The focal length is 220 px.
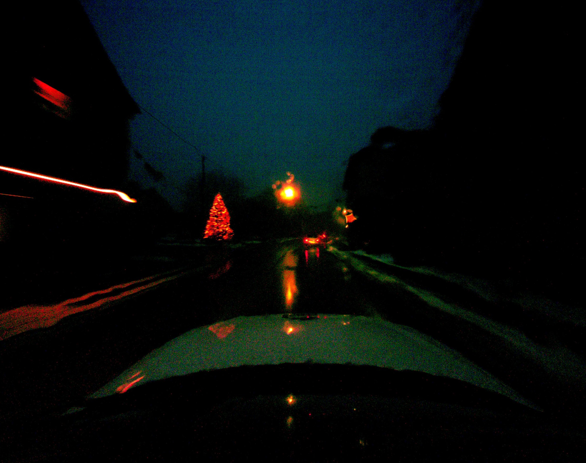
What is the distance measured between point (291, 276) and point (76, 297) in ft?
17.3

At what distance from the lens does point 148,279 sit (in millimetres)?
6081

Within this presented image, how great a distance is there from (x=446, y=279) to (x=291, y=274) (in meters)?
4.69

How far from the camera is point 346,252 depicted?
51.2 feet

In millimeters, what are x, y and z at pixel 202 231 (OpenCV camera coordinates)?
(-10959, 158, 25349)

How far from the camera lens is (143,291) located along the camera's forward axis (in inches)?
212

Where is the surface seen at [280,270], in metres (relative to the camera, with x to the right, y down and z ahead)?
(-0.66, 1.57, 8.74)

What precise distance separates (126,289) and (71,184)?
2.53 m

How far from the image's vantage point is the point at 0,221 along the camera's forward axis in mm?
4410

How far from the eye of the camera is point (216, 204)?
22.6m

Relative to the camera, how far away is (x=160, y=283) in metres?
6.02

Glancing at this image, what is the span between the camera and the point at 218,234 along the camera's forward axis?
865 inches

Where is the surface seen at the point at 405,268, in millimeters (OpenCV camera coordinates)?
(4083, 1421, 8286)

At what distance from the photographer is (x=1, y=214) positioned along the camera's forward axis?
4.43 m

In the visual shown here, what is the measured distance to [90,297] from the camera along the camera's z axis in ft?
15.4
